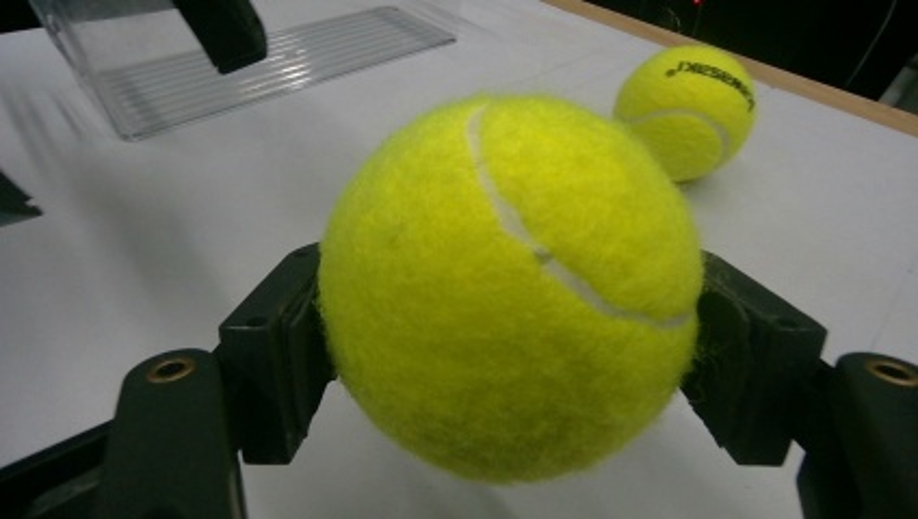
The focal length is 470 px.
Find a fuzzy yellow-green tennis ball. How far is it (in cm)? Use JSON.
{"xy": [512, 267], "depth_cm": 4.7}
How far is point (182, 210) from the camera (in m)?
0.216
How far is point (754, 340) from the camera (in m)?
0.065
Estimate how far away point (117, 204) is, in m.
0.216
